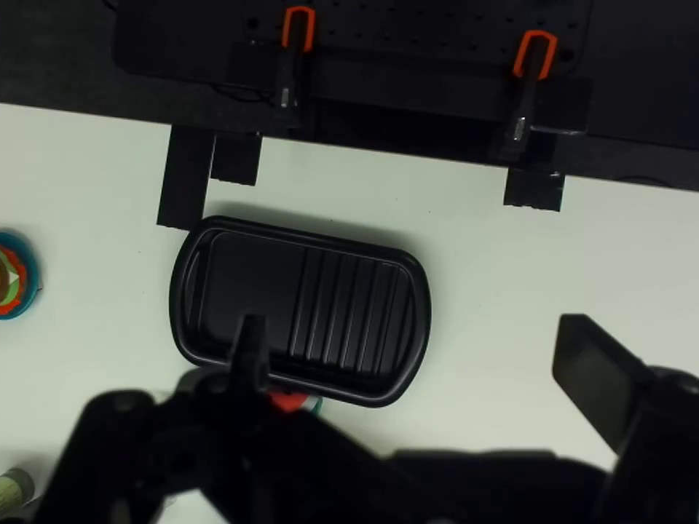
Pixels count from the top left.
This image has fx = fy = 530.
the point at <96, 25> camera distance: 141.0 centimeters
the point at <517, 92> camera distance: 47.8 centimeters
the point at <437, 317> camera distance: 53.1 centimeters
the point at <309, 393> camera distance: 51.9 centimeters
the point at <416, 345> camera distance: 50.6 centimeters
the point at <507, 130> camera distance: 46.8 centimeters
